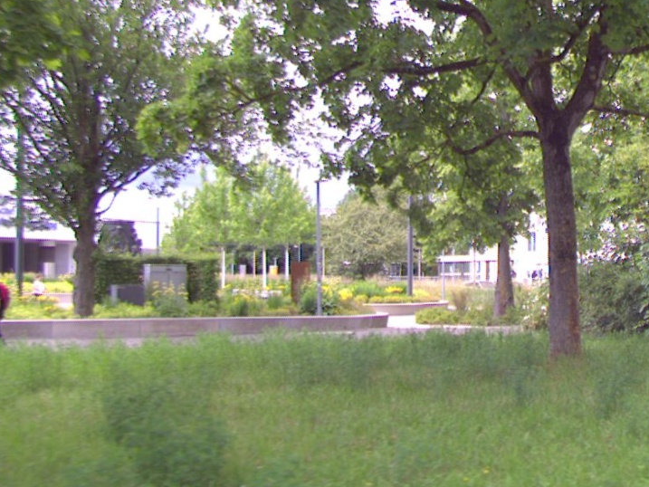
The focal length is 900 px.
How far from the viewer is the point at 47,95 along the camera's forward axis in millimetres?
23302

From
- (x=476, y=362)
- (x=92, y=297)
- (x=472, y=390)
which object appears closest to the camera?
(x=472, y=390)

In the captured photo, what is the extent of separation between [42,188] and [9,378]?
36.5 feet

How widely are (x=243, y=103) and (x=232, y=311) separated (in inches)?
521

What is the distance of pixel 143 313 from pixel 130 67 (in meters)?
5.74

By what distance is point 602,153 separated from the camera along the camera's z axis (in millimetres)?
24555

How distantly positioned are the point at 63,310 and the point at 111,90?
19.2ft

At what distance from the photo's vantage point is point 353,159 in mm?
15362

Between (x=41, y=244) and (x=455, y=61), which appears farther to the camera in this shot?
(x=41, y=244)

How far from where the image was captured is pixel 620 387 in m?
8.14

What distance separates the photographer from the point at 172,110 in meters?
12.8

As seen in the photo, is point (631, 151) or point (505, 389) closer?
point (505, 389)

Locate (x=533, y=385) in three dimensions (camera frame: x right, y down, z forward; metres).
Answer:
(2.20, 1.44, 9.23)

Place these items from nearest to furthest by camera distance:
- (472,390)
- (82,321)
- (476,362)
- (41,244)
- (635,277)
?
1. (472,390)
2. (476,362)
3. (635,277)
4. (82,321)
5. (41,244)

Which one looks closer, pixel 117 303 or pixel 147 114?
pixel 147 114

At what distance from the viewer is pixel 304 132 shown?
2398cm

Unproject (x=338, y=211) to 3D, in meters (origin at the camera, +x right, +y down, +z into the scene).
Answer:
(1.03, -2.02, 59.20)

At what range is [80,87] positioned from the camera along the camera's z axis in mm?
21467

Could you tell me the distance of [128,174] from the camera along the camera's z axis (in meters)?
22.7

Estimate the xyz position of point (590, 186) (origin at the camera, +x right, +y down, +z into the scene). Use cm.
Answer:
(637, -134, 2087)

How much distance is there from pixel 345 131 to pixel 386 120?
939 millimetres

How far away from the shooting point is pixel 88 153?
23012mm

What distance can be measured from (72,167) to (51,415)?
43.6 ft
